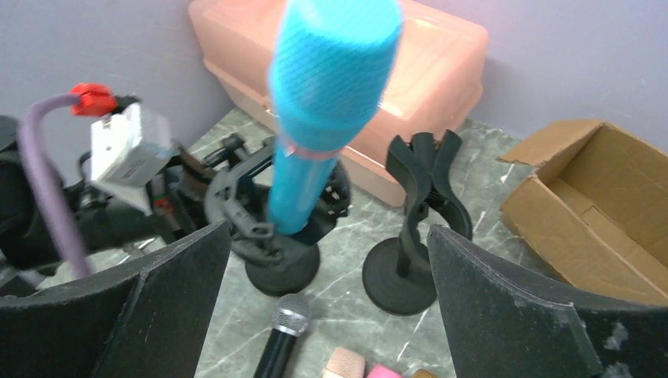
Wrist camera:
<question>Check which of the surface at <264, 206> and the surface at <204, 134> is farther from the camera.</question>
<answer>The surface at <204, 134></answer>
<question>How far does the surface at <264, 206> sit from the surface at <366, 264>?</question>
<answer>26.3 cm</answer>
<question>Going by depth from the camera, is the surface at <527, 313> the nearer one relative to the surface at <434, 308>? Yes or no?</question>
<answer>Yes</answer>
